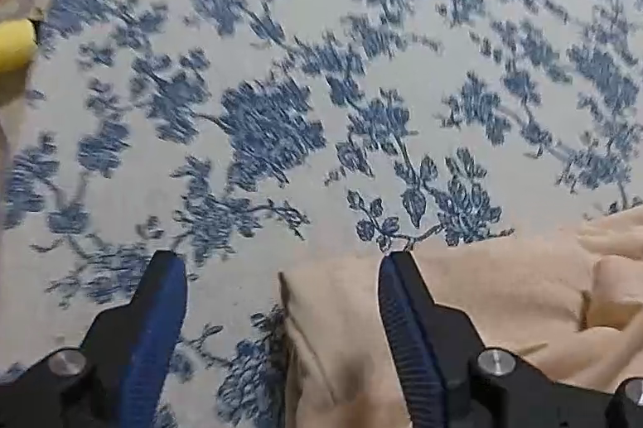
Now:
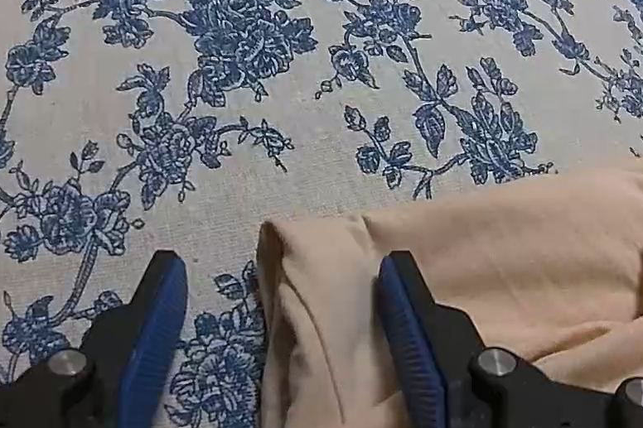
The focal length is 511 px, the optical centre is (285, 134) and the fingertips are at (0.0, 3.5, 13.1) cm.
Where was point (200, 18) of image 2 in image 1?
[234, 121]
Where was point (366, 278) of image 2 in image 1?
[353, 312]
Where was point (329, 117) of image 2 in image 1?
[335, 199]
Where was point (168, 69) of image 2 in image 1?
[211, 161]
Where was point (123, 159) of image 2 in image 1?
[178, 229]
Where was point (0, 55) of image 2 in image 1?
[71, 144]
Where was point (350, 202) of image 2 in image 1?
[351, 261]
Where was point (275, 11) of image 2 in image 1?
[293, 115]
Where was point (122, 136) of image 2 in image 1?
[177, 212]
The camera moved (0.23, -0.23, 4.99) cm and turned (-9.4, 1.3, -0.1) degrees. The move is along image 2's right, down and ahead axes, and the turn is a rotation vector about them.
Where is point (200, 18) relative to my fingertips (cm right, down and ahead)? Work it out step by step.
Same point in image 1: (234, 121)
Lens distortion: too large to triangulate
Estimated depth ≈ 18.2 cm
Right of the camera = (x - centre x) · depth / focal length = (200 - 285) · 18.2 / 511 = -3.0 cm
Down from the camera = (y - centre y) · depth / focal length = (18 - 134) · 18.2 / 511 = -4.1 cm
Offset = (right, down, depth) - fingertips = (-3.0, -4.1, 18.2) - (0.0, 3.5, 13.1) = (-3.0, -7.6, 5.1) cm
Would the fingertips close on that exact spot? no
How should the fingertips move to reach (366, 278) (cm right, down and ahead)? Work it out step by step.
Same point in image 1: (353, 312)
Lens distortion: too large to triangulate
Estimated depth ≈ 11.7 cm
Right of the camera = (x - centre x) · depth / focal length = (366 - 285) · 11.7 / 511 = 1.9 cm
Down from the camera = (y - centre y) · depth / focal length = (278 - 134) · 11.7 / 511 = 3.3 cm
Offset = (right, down, depth) - fingertips = (1.9, 3.3, 11.7) - (0.0, 3.5, 13.1) = (1.9, -0.2, -1.4) cm
Would the fingertips close on that exact spot? yes
